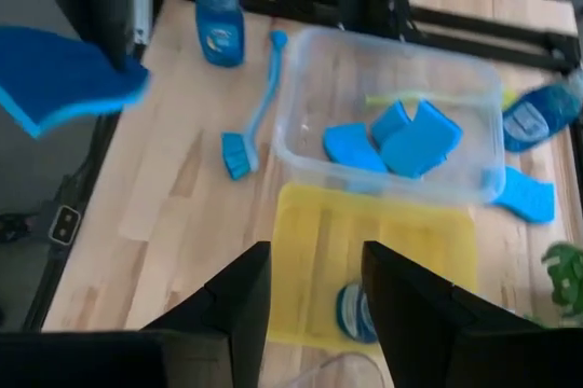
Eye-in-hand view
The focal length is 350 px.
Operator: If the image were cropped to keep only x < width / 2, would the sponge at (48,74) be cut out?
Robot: no
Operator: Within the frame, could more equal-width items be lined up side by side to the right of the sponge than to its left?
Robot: yes
